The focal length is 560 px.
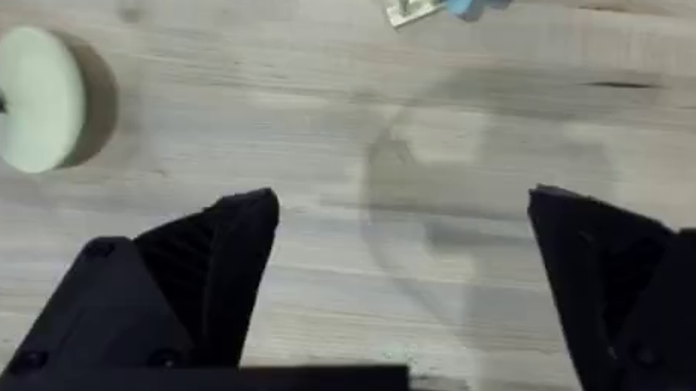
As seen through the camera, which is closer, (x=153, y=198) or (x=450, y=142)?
(x=450, y=142)

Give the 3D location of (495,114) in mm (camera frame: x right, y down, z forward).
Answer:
(121, -66, 446)

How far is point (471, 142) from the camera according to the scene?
45.1 centimetres

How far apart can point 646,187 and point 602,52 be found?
0.387ft

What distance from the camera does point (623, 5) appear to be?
16.61 inches

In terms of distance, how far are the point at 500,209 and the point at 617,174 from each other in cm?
10.1

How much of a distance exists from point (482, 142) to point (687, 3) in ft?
0.651

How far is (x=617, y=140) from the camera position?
43.8 centimetres

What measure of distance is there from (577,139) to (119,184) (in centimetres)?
38.4

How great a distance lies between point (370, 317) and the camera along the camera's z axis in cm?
48.3

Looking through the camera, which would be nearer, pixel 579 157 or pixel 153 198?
pixel 579 157

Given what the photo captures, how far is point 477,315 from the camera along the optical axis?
47.2cm

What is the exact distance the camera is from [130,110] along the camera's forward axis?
478 mm

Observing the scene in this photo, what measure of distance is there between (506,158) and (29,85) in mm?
397

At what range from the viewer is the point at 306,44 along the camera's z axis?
1.489 feet

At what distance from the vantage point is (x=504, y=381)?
1.569 feet

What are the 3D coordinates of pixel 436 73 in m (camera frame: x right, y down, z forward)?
(0.072, -0.100, 0.446)

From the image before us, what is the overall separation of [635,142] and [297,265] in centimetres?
30.0

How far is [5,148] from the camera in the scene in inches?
19.28

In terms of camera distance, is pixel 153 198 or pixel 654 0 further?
pixel 153 198

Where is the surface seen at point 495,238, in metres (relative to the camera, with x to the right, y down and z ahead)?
(0.124, 0.036, 0.461)
